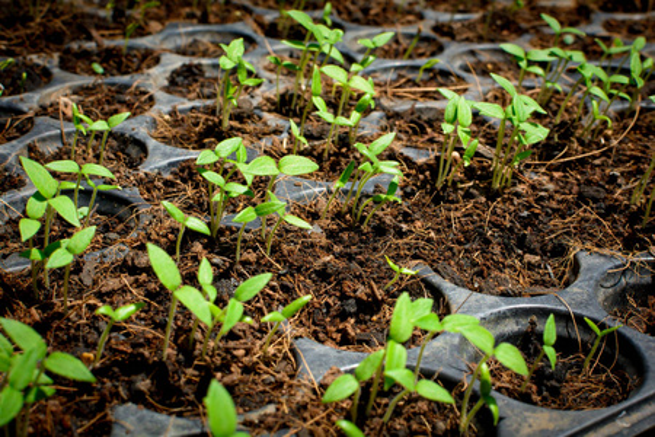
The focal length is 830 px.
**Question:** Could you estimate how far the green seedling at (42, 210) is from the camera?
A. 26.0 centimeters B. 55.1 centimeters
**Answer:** A

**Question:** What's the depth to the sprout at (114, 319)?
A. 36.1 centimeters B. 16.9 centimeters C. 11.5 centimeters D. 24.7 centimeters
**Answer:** D

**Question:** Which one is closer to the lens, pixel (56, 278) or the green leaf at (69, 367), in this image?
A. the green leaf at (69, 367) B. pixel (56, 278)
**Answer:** A

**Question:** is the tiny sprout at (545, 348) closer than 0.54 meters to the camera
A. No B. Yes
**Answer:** B

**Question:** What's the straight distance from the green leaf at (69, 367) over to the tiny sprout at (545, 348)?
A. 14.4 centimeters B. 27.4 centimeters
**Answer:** A

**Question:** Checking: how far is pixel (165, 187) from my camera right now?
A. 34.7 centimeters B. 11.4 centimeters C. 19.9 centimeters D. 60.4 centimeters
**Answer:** A

